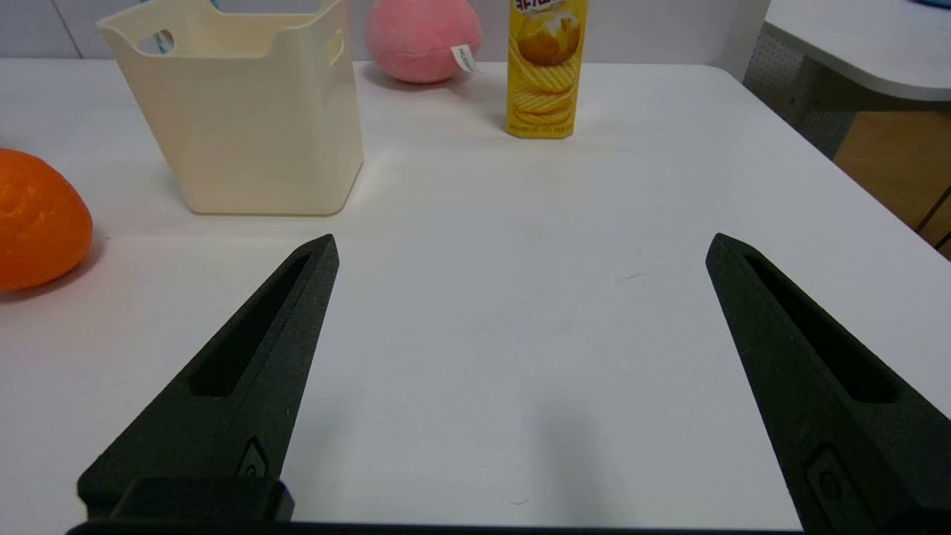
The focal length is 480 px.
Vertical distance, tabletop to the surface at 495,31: 3.5 cm
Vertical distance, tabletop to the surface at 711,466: 0.0 cm
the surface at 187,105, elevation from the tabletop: 8.2 cm
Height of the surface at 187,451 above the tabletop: 12.7 cm
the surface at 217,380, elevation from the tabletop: 12.2 cm
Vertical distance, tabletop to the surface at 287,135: 6.2 cm
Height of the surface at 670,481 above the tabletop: 0.0 cm
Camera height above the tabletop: 18.7 cm
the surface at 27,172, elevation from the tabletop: 6.4 cm
